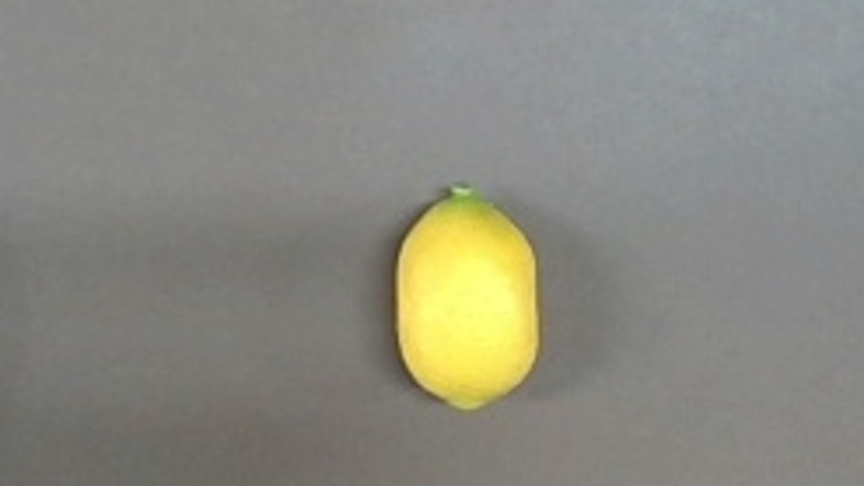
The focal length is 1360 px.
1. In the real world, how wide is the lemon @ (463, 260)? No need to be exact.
Around 6 cm.
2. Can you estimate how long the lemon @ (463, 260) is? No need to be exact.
Around 9 cm.
